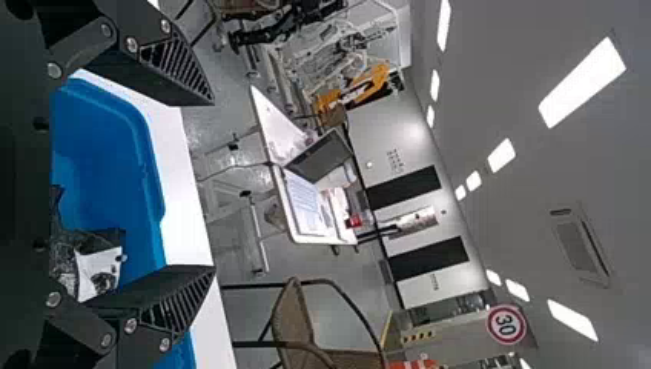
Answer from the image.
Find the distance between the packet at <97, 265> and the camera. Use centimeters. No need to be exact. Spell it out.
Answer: twenty-seven centimetres
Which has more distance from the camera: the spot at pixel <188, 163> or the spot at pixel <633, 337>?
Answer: the spot at pixel <633, 337>
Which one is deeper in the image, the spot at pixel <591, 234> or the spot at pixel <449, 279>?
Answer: the spot at pixel <449, 279>
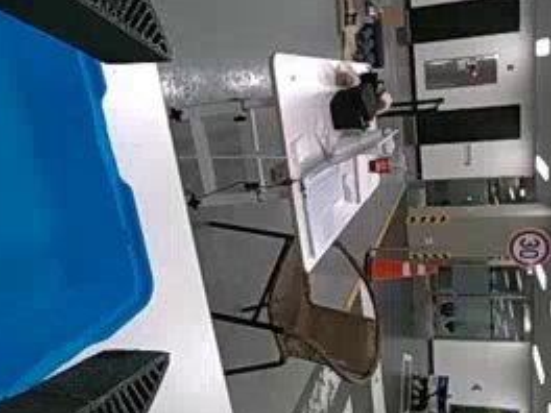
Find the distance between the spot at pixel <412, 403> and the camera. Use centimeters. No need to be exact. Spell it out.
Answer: seven hundred eighty-seven centimetres
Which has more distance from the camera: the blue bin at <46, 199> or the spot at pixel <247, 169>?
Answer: the spot at pixel <247, 169>
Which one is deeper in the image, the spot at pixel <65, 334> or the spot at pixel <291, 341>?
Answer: the spot at pixel <291, 341>
